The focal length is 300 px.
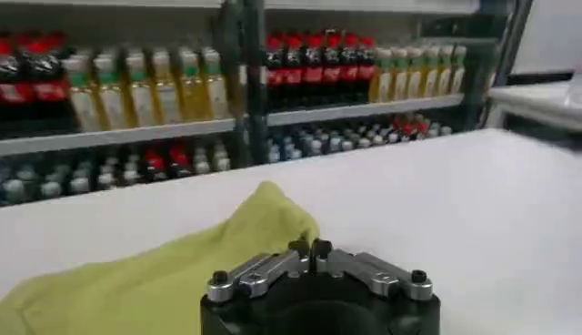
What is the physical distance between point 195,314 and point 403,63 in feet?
3.71

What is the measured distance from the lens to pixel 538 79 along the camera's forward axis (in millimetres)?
2327

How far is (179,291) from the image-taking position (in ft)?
0.91

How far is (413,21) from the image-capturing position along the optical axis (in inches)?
56.75

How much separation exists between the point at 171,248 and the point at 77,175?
0.81 m

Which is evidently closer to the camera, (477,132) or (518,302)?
(518,302)

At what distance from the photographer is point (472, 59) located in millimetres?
1212

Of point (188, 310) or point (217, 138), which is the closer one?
point (188, 310)

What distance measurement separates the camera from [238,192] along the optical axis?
43.7cm

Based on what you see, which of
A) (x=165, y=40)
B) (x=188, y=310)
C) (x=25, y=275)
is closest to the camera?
(x=188, y=310)

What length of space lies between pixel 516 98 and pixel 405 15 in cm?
65.6

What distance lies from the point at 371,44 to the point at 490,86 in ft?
1.74

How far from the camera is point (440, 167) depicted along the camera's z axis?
0.52 m

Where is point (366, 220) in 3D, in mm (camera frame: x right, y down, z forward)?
(94, 63, 381)

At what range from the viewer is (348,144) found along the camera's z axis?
3.819 feet

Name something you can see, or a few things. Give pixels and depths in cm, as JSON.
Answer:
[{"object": "clothes", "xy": [137, 282], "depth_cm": 28.7}]

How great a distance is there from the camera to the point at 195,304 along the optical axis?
0.27 metres

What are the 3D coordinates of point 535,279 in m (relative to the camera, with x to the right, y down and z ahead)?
(0.243, 0.107, 0.298)
